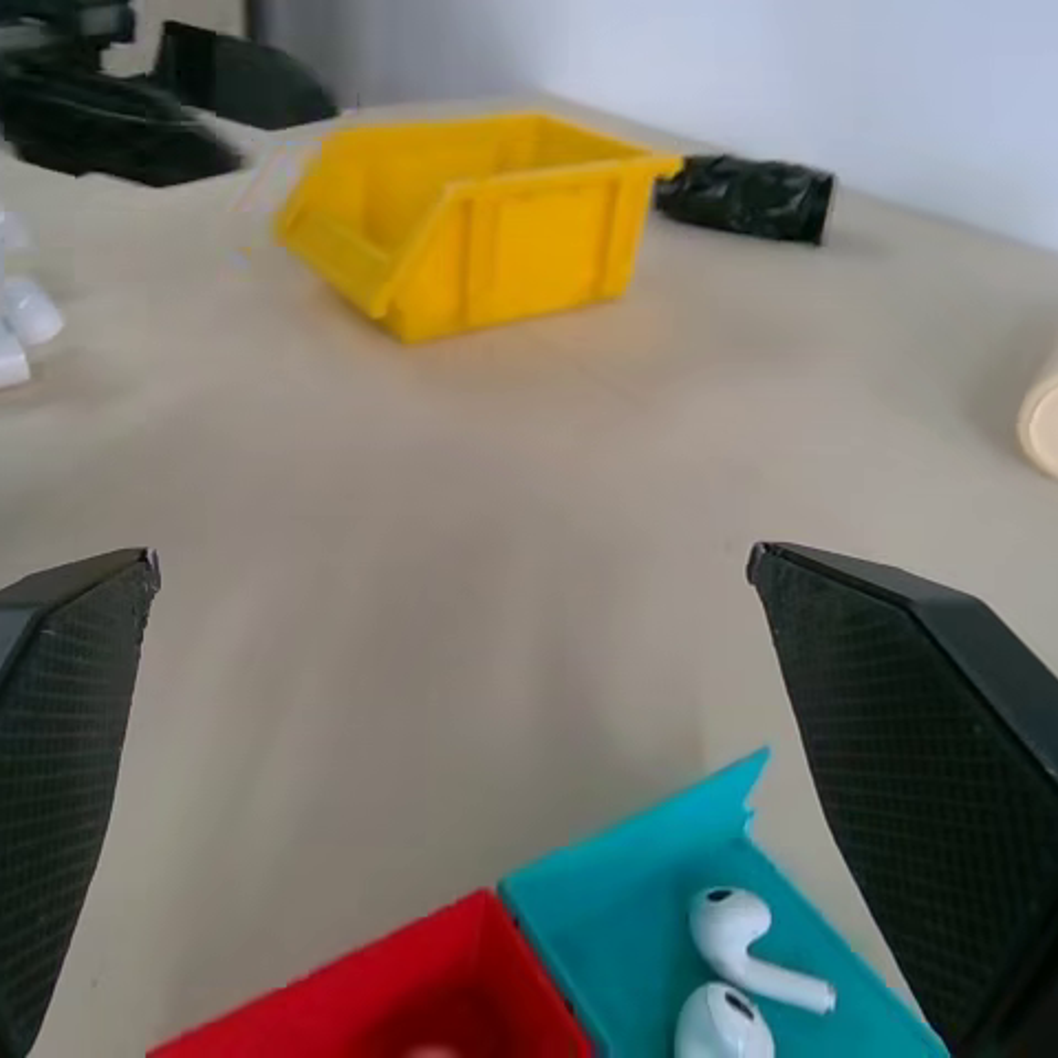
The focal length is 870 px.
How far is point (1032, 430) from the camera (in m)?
0.365
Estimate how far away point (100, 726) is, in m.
0.082
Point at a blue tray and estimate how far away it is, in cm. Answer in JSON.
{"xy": [600, 904], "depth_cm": 20.1}
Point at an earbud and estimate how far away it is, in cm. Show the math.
Pixel: (719, 1023)
Edges: (679, 1020), (761, 1020)
Span in pixels = 761 - 679 = 82 px
Real span ~ 1.6 cm
Distance from the camera = focal length * real span / span in pixels = 870 * 1.6 / 82 = 17.0 cm
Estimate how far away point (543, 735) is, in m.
0.254
